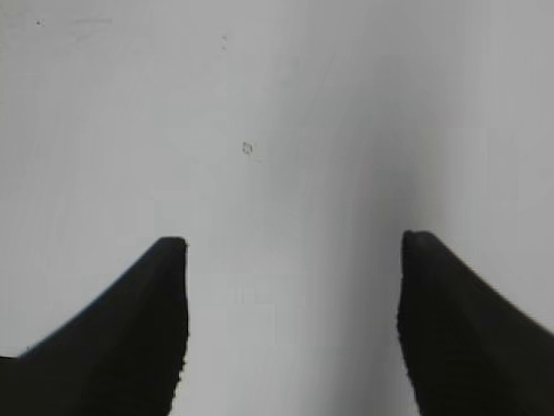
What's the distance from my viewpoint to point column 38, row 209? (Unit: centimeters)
39.2 cm.
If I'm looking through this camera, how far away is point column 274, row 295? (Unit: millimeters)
390 mm or so.
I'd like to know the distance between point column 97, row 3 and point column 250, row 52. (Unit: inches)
Best guess: 4.5 in.
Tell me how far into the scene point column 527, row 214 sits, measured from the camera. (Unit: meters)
0.392 m or so.
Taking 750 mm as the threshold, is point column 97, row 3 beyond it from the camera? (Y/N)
N
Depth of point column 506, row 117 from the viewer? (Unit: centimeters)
Estimated at 39.5 cm.
